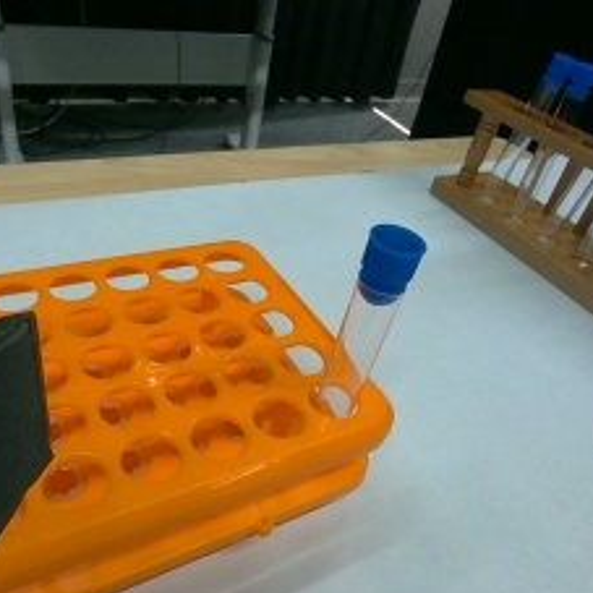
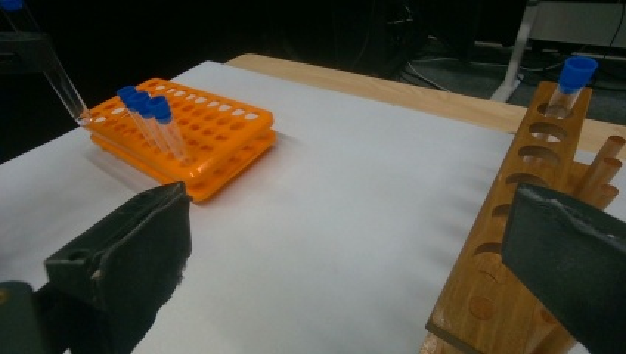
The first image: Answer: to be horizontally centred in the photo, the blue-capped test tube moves left.
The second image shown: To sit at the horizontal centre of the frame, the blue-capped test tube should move right.
